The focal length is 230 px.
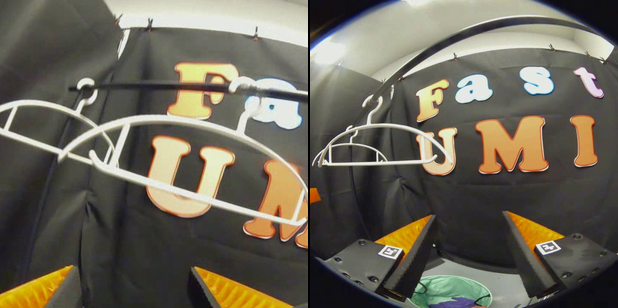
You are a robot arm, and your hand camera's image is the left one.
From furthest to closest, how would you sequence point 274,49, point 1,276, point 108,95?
point 108,95 > point 274,49 > point 1,276

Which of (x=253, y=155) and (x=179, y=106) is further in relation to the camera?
(x=179, y=106)

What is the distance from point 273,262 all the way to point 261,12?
2117mm

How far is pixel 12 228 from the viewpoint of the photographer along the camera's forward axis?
2.054ft

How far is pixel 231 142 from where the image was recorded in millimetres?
796

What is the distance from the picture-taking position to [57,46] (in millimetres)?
699

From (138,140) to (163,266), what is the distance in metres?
0.594

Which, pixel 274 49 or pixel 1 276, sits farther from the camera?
pixel 274 49

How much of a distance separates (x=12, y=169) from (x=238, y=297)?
716mm

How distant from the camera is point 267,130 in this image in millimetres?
750

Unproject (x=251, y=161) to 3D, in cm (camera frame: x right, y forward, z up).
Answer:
(34.0, 74.9, -2.4)

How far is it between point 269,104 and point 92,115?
75.0 centimetres

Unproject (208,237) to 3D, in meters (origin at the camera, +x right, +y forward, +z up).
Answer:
(0.194, 0.739, -0.329)

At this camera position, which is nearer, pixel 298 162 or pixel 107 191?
pixel 298 162

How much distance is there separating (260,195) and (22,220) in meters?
0.826

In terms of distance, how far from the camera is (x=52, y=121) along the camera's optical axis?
2.542ft

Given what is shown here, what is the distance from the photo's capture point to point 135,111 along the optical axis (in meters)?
1.012

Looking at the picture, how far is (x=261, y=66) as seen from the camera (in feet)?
2.703

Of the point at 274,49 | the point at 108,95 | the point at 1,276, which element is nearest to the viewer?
the point at 1,276

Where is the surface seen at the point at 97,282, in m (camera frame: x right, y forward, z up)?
(-0.251, 0.879, -0.673)

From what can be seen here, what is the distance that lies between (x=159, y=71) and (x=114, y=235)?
2.826 feet

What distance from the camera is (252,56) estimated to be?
0.851 m

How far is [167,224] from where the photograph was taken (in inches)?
32.18
